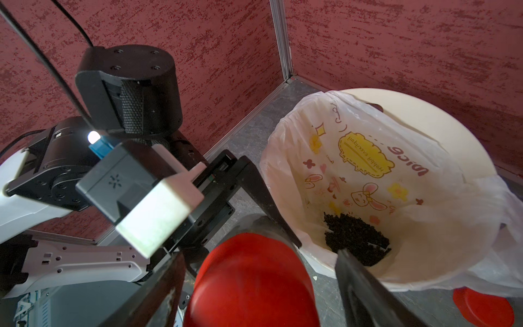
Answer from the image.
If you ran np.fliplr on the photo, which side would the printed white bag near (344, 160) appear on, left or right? left
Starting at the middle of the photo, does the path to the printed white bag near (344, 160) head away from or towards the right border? towards
